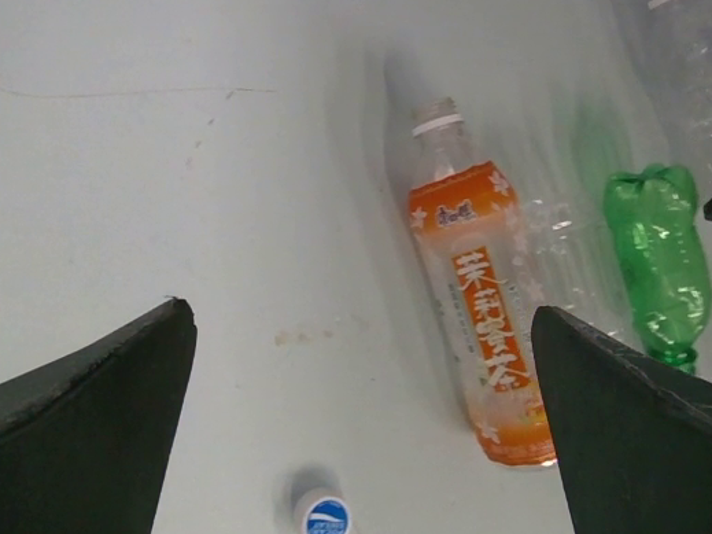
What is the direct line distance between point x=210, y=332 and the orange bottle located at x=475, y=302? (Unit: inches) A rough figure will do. 6
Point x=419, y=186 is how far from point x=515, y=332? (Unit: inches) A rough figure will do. 4
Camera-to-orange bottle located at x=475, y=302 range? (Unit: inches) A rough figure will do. 13
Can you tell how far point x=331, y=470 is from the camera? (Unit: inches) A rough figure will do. 14
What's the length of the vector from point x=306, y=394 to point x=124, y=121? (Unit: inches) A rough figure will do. 7
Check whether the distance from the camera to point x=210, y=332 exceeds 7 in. Yep
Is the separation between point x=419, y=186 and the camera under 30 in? Yep
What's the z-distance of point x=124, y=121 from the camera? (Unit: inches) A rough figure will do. 12
